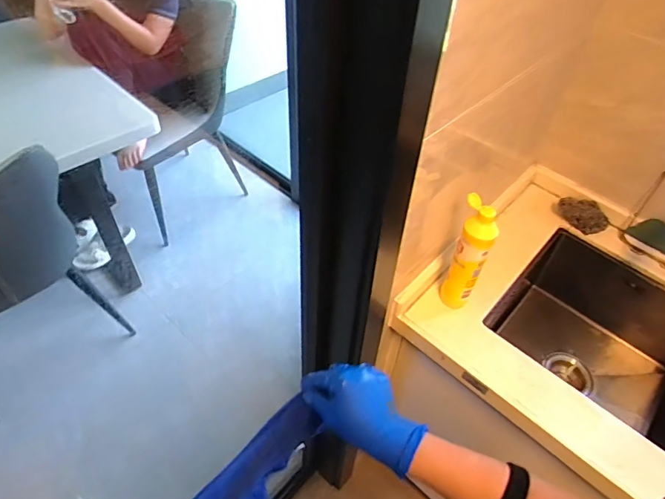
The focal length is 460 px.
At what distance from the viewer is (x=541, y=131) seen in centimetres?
104.5

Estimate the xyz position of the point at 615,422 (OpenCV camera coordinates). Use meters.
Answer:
(0.460, 0.279, 0.726)

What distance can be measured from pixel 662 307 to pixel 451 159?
0.61 meters

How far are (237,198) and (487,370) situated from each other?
64.11 inches

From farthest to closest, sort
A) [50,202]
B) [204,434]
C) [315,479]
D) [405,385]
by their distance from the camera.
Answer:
[204,434]
[315,479]
[50,202]
[405,385]

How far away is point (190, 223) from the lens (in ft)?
6.85

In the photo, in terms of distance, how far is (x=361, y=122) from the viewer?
0.49m

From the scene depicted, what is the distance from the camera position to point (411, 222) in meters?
0.85

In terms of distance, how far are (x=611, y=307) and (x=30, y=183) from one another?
4.516 ft

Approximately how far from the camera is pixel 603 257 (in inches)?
39.49

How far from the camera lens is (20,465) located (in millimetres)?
1427

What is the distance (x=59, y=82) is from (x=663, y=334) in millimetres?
2218

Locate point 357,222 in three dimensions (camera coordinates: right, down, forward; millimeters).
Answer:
(33, -36, 595)

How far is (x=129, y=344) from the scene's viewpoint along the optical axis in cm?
165.3

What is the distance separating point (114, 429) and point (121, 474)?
13.5 cm

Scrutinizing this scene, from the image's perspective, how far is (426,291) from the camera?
3.019ft

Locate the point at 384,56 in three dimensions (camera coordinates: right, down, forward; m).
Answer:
(0.049, -0.184, 0.423)

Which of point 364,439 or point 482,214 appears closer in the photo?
point 364,439

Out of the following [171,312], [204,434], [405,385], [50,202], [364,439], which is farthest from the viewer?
[171,312]

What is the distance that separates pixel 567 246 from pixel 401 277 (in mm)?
459

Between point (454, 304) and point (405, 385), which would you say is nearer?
point (454, 304)

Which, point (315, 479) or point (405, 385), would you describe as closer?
point (405, 385)

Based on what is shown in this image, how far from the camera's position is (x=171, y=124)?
1.71m
